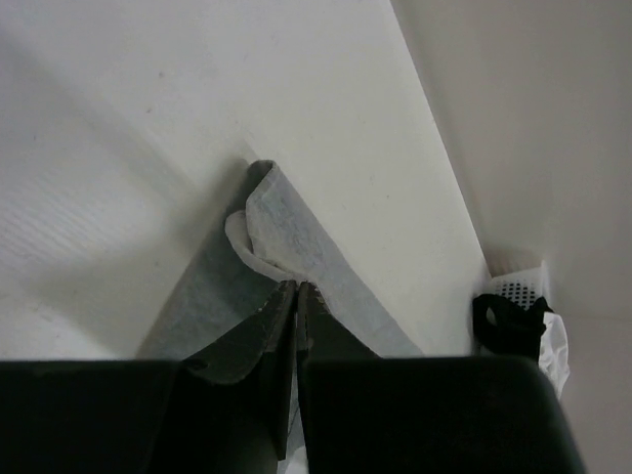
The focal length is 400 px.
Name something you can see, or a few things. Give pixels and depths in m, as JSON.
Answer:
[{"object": "white table", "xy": [71, 118], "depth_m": 0.190}]

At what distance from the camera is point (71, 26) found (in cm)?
19.2

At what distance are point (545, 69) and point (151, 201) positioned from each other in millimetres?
520

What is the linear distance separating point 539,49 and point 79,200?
0.541 meters

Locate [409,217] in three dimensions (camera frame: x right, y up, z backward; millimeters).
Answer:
(119, 25, -514)

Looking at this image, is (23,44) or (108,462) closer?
(108,462)

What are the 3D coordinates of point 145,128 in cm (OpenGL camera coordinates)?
(-9.5, 6.1, -22.2)

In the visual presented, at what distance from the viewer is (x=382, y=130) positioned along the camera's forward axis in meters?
0.457

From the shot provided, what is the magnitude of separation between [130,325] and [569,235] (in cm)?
77.0

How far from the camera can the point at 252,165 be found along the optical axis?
0.948 feet

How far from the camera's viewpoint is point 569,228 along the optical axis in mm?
720

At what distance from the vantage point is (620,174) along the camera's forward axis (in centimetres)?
59.4

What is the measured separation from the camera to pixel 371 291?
42.3 cm

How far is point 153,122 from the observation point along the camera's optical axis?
0.226m

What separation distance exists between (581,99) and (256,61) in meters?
0.459

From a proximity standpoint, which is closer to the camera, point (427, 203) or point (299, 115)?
point (299, 115)

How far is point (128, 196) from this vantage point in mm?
213

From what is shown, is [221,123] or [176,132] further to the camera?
[221,123]
